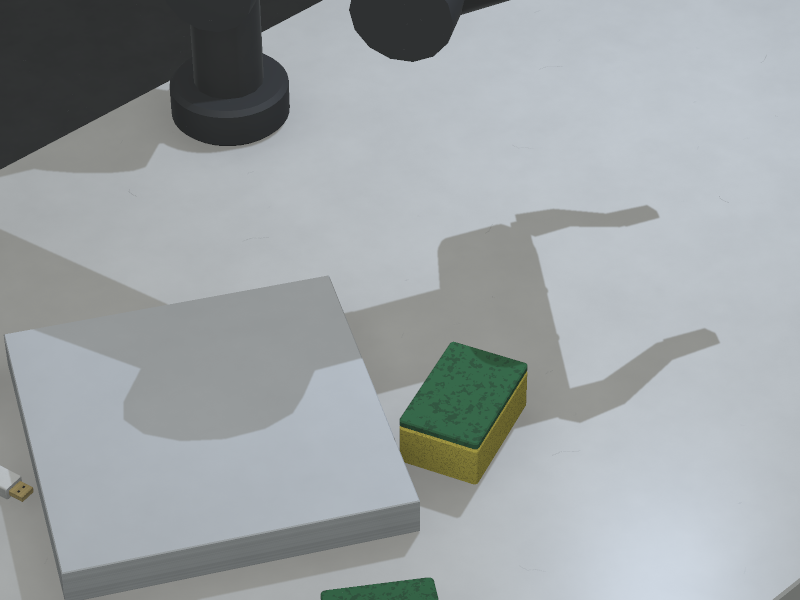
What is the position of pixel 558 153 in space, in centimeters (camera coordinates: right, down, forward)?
(12.7, -11.7, 200.3)

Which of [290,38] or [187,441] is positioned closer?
[187,441]

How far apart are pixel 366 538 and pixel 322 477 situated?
51 millimetres

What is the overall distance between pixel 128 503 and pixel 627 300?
0.426 metres

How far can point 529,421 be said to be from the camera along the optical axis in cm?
176.6

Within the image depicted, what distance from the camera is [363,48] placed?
211.6 cm

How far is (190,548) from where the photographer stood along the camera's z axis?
5.360 feet

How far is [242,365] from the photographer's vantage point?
5.801 ft

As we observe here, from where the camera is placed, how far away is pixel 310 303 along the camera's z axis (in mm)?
1819

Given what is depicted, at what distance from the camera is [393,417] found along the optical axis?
1.769 m

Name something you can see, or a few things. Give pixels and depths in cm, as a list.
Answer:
- USB stick [13,485]: 170.8 cm
- sponge [463,412]: 171.4 cm

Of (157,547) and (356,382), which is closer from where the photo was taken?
(157,547)

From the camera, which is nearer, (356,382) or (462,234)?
(356,382)

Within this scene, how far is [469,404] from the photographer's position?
1720 mm

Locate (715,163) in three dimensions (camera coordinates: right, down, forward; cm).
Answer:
(25.1, -10.9, 199.2)

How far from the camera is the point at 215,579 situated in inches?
65.01

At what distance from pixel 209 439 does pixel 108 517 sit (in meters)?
0.097

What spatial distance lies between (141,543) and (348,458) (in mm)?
156
